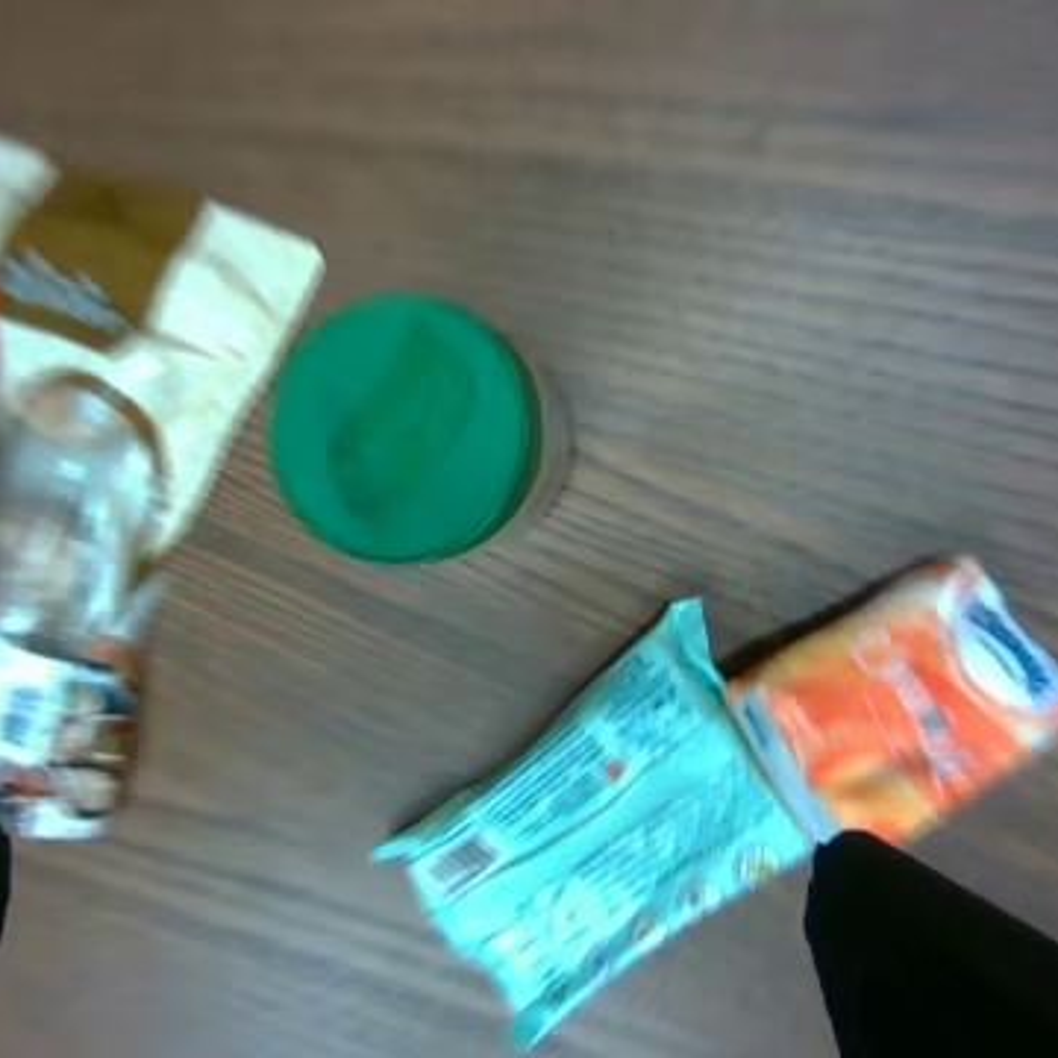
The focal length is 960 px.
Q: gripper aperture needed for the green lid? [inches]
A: About 2.5 in.
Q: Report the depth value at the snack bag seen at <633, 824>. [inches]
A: Around 10.9 in.
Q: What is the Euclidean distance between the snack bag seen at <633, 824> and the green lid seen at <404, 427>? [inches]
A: Around 5.5 in.
